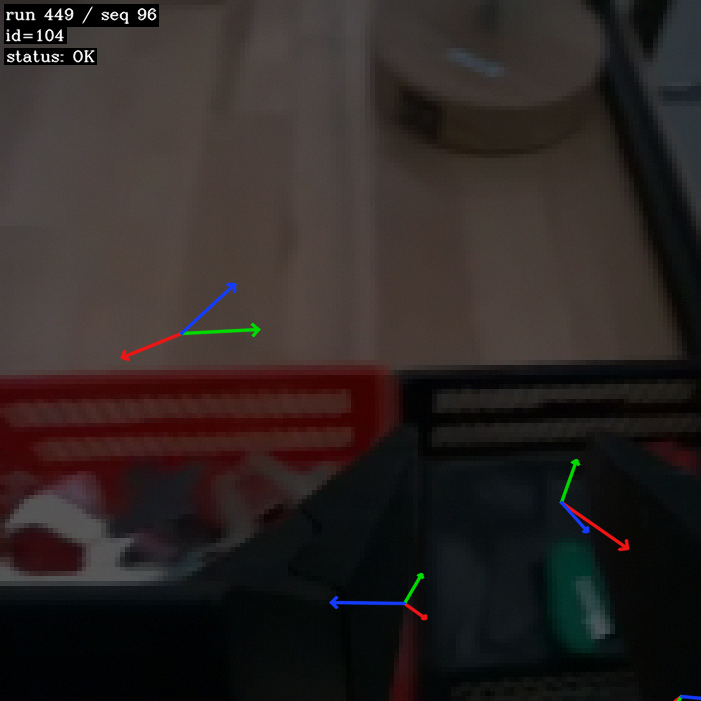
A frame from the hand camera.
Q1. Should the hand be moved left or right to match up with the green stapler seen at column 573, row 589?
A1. Right

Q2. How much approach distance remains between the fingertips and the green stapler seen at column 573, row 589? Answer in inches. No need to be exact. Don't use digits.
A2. Three inches

